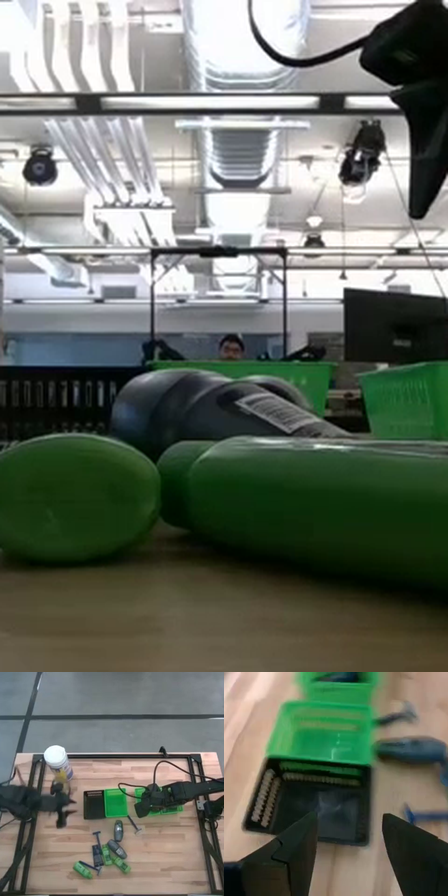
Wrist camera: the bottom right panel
Query: How far would my fingertips travel in a straight line to get to the black tray at <311, 806>? Tell me briefly.
Result: The black tray at <311, 806> lies roughly 0.198 m from the fingertips.
